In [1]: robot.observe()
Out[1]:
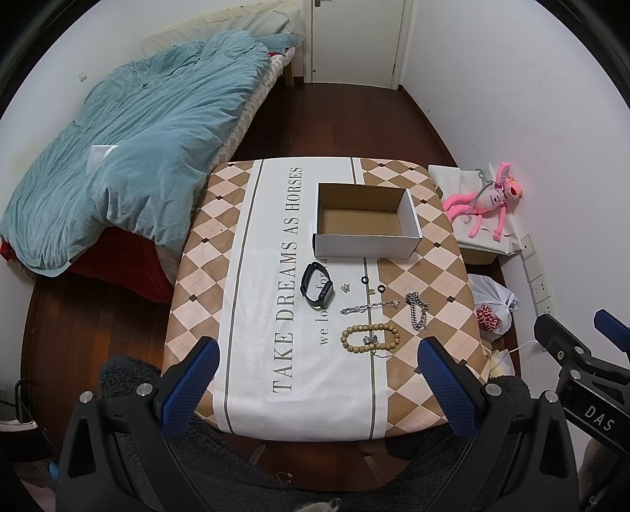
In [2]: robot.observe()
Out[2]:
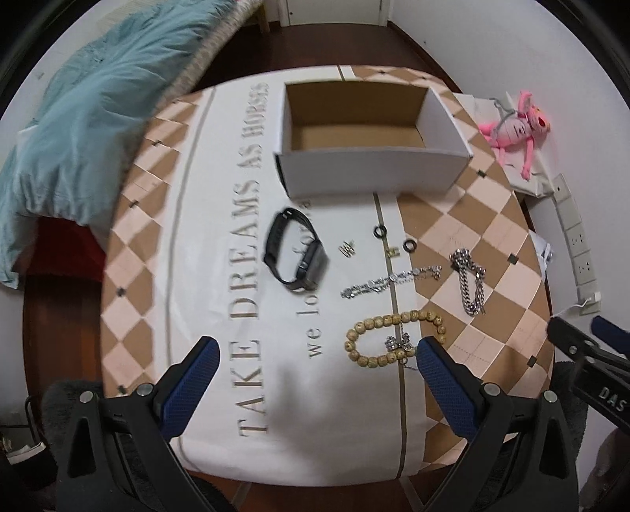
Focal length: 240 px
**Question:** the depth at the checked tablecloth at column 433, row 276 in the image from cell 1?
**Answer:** 42.0 cm

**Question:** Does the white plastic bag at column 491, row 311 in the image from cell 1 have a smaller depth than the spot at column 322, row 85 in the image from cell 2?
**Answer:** no

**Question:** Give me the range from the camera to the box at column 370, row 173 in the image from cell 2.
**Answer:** 20.9 cm

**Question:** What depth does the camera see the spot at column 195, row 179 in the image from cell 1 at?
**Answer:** 46.1 cm

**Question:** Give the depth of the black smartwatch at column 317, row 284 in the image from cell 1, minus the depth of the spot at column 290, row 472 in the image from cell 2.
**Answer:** 24.1 cm

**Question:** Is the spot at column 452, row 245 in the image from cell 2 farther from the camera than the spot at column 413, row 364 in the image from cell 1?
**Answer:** no

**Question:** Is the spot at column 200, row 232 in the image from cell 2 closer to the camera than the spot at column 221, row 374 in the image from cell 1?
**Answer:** yes

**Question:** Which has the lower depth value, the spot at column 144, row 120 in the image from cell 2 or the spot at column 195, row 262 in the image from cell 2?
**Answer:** the spot at column 195, row 262 in the image from cell 2

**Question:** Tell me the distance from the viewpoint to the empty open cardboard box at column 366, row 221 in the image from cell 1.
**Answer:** 47.4 cm

